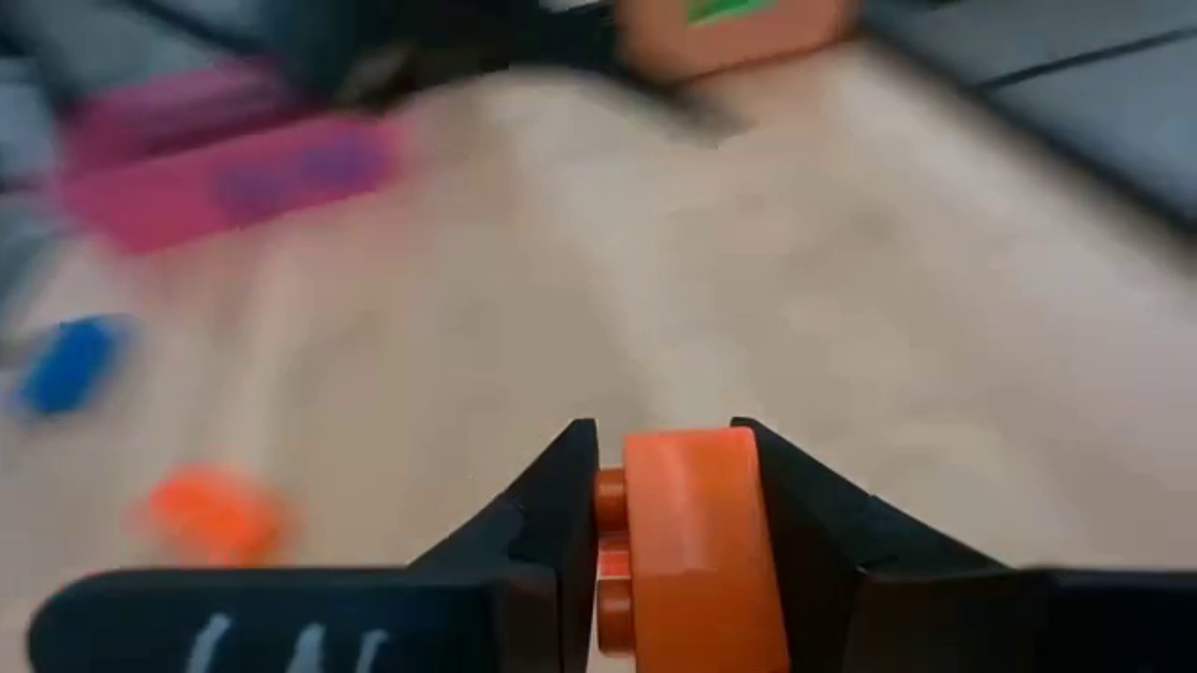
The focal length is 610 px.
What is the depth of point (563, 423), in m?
0.301
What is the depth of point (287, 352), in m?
0.361
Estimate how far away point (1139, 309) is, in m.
0.304
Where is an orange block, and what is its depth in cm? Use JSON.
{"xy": [210, 511], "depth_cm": 27.9}
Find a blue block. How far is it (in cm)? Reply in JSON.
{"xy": [68, 372], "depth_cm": 35.5}
